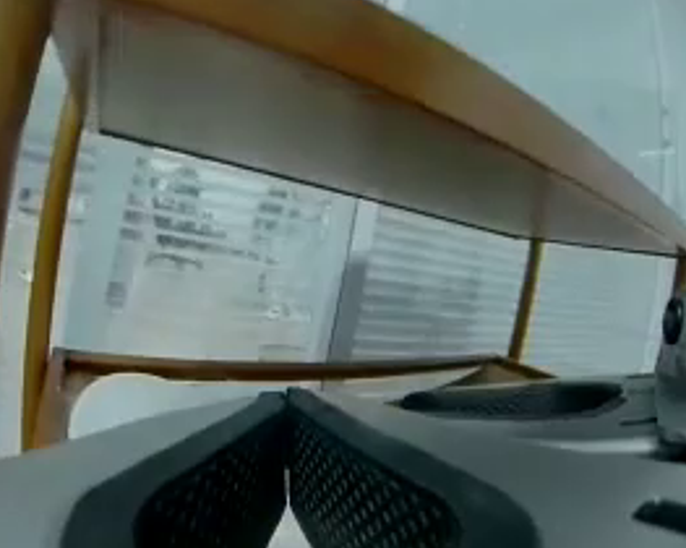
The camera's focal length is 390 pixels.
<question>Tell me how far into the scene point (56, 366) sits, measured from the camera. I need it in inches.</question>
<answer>10.8 in.</answer>
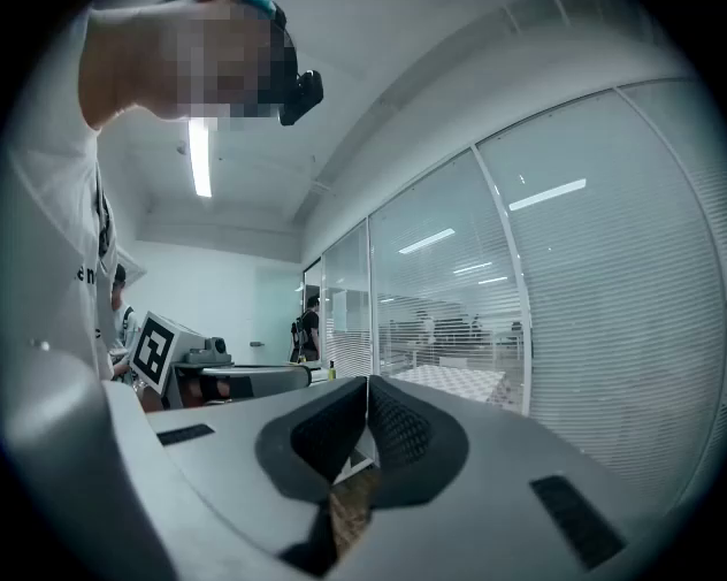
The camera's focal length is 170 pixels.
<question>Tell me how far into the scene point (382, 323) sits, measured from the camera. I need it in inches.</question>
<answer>52.9 in.</answer>
